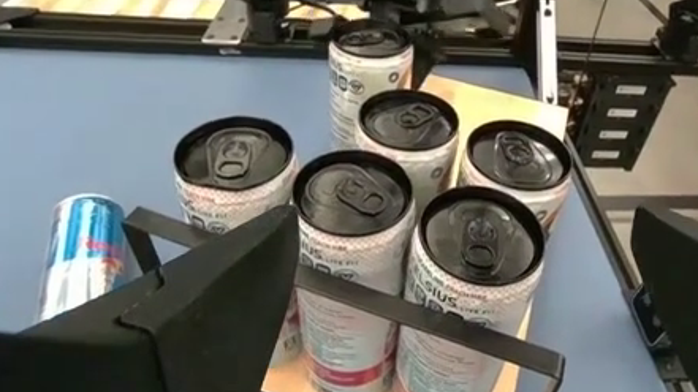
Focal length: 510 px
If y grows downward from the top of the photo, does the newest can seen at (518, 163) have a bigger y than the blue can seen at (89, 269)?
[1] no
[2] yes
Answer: 1
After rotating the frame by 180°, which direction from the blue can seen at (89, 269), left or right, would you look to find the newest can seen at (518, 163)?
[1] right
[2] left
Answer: 2
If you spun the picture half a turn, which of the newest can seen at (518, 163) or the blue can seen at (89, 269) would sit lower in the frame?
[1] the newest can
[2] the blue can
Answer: 1
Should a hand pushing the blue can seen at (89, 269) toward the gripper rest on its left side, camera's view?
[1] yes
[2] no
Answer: 1
